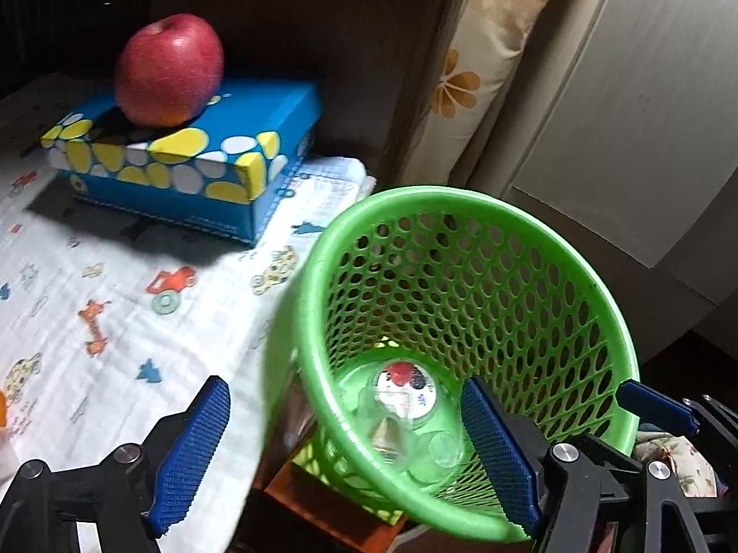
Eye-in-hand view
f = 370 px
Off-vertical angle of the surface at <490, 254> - 8 degrees
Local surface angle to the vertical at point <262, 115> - 90 degrees
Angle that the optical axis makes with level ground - 51 degrees
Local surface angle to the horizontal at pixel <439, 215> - 79 degrees
